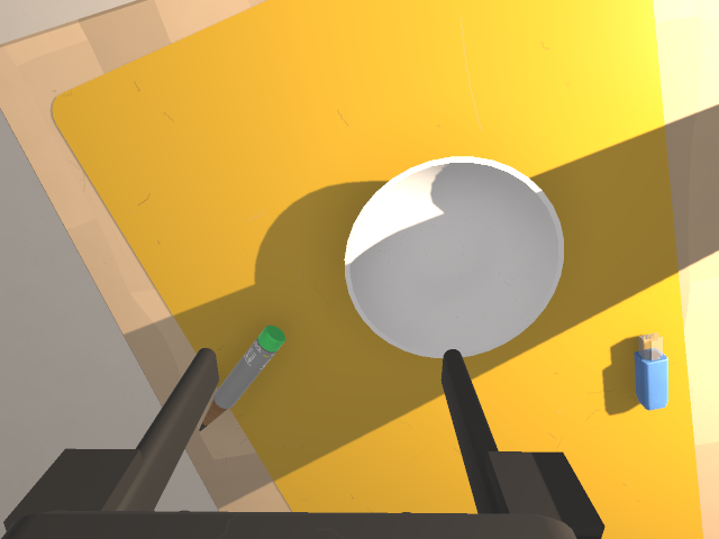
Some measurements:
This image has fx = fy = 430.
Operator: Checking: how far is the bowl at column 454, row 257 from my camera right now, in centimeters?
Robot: 26.6 centimeters
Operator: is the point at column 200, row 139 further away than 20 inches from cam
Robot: no
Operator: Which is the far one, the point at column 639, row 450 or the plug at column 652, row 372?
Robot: the point at column 639, row 450
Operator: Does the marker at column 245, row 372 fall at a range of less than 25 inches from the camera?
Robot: yes
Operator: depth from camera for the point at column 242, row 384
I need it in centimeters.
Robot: 29.2 centimeters
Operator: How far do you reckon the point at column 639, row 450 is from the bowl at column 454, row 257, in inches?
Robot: 8.8 inches
